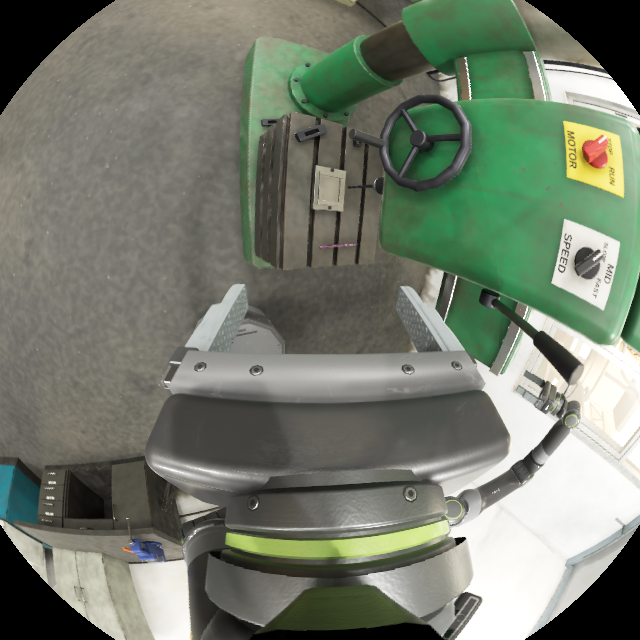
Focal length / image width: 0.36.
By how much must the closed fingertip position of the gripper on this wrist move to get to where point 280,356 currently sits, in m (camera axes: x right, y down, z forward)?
(-0.016, 0.030, -0.086)

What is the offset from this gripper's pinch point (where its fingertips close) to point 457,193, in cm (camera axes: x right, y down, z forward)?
(20.6, -17.4, 10.3)

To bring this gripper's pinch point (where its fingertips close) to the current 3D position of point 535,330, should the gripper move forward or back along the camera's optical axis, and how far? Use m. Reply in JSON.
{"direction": "forward", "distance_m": 0.032}

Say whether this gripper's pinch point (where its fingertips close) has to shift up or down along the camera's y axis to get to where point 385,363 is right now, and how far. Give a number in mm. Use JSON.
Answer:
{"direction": "down", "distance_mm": 32}

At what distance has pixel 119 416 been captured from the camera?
105.1 centimetres

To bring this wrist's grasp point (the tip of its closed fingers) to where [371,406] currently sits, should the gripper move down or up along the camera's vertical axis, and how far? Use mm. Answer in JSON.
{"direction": "down", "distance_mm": 41}

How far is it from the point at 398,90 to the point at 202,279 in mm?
2024

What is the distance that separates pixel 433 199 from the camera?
305 millimetres

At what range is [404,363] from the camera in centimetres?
7.5

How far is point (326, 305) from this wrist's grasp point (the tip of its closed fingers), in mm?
1450

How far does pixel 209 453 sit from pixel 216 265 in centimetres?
122.4

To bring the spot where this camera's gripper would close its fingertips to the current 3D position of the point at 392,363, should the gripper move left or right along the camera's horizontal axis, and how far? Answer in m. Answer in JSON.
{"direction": "right", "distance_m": 0.023}

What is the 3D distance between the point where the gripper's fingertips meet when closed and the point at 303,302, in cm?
134.3

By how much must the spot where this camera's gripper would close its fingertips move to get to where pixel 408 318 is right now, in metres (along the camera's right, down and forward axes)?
(0.056, 0.016, -0.020)

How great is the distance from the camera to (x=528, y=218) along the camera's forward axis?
18.5 cm

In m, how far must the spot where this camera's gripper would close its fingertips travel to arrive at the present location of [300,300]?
1.327

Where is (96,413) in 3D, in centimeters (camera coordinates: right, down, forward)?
(-153.8, 64.3, 93.7)

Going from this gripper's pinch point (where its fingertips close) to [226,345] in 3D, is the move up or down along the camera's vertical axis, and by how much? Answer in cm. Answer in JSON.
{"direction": "down", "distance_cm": 3.1}

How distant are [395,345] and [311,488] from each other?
7.995 ft

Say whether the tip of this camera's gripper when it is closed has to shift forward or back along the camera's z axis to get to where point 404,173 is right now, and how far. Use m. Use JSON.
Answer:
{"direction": "forward", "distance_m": 0.148}
